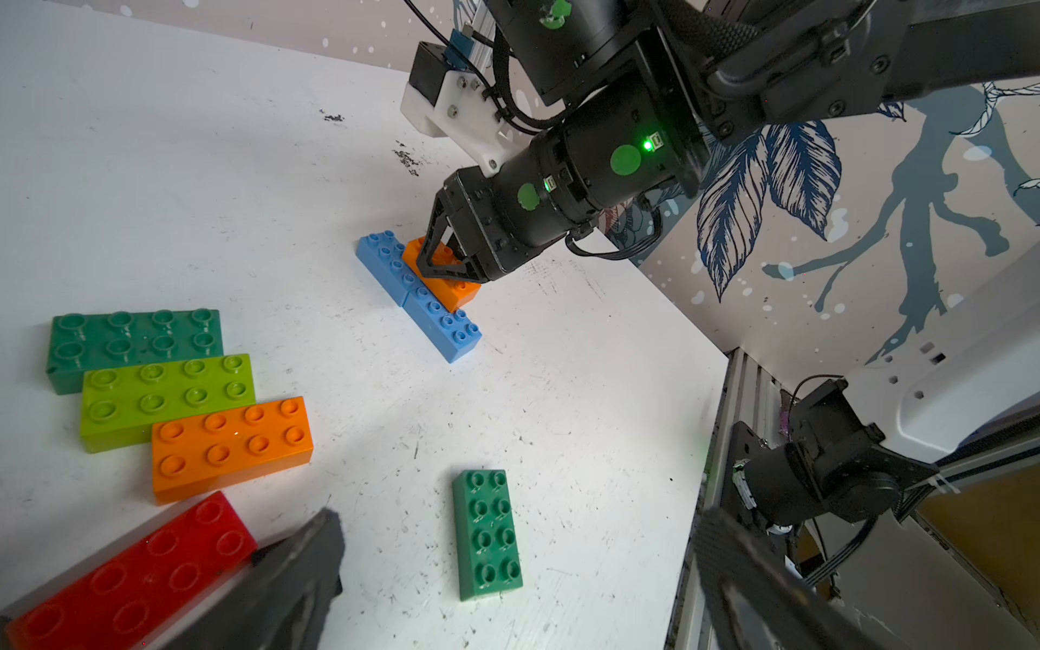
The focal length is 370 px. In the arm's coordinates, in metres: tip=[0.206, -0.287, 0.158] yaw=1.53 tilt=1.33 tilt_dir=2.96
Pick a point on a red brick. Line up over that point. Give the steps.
Red brick: at (129, 580)
Where the gripper would land: (375, 629)
Offset right in the image ≈ -0.101 m
Offset up in the image ≈ 0.003 m
Image right, in the arm's axes = (cos(yaw), sin(yaw)) = (cos(1.53), sin(1.53)) = (0.041, 0.999)
Image up, in the arm's axes = (-sin(yaw), cos(yaw)) = (-0.999, 0.041)
Move = offset right * image right + offset up * image up = -0.101 * (0.041, 0.999) + 0.003 * (-0.999, 0.041) = (-0.007, -0.101) m
Goal = tip + move = (0.206, -0.287) + (-0.007, -0.101) = (0.199, -0.388) m
Length of the move = sqrt((-0.007)^2 + (-0.101)^2) = 0.101 m
Lined up to begin with (within 0.02 m)? 0.101 >= 0.02, so no
